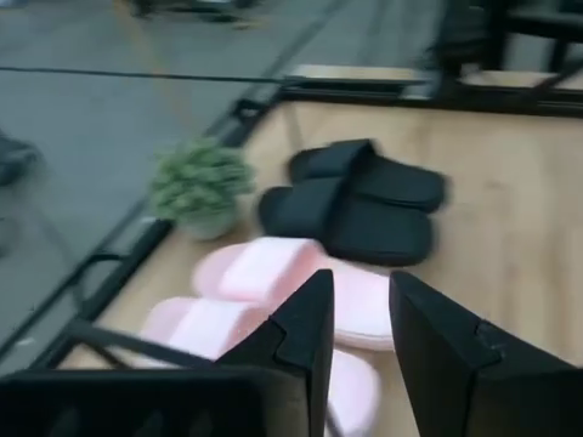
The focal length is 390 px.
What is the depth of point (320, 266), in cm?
43.6
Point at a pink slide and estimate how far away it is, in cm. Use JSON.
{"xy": [199, 327], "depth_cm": 36.4}
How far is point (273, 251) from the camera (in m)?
0.425
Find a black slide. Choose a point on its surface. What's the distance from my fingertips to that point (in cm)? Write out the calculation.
Where the fingertips would meet: at (365, 290), depth ≈ 11.0 cm
Black slide: at (400, 183), depth ≈ 52.1 cm
Forward = object depth − fingertip depth = 52.1 − 11.0 = 41.1 cm
Right of the fingertips ≈ 8.4 cm
Down from the fingertips ≈ -6.9 cm
Straight-line distance = √(forward² + right² + down²) = √(41.1² + 8.4² + (-6.9)²) = 42.5 cm
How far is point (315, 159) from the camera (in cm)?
55.1
